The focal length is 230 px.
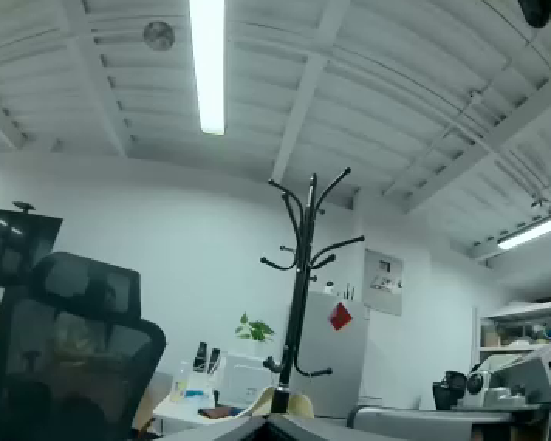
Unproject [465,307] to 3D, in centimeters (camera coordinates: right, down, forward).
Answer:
(236.6, 89.6, 234.1)

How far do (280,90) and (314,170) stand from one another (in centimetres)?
90.9

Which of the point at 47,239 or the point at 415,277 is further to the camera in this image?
the point at 415,277

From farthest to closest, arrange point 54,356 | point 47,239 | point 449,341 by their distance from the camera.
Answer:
1. point 449,341
2. point 47,239
3. point 54,356

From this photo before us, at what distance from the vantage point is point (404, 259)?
2.285m

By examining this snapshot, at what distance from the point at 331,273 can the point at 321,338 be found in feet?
2.650

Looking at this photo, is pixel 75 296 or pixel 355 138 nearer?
pixel 75 296

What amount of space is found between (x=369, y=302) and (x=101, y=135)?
131.10 inches

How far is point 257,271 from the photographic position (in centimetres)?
205.6

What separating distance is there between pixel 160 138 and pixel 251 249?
156.7 cm

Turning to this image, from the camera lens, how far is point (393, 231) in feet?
7.912

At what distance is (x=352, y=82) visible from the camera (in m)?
1.673

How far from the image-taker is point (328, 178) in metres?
2.553

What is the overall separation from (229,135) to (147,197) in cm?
100.7

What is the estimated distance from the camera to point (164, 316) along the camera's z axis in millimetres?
1689

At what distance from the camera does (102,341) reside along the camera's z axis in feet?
1.564

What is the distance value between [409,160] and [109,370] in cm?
258.2

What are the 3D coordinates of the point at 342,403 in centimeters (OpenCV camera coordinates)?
(47.7, 115.4, 119.1)

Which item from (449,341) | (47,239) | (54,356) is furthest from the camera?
(449,341)

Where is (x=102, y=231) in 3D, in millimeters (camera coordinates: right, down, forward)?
(-1643, 15, 1944)

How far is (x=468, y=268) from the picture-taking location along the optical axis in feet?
8.711

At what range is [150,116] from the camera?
2.159 metres

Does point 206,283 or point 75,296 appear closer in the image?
point 75,296
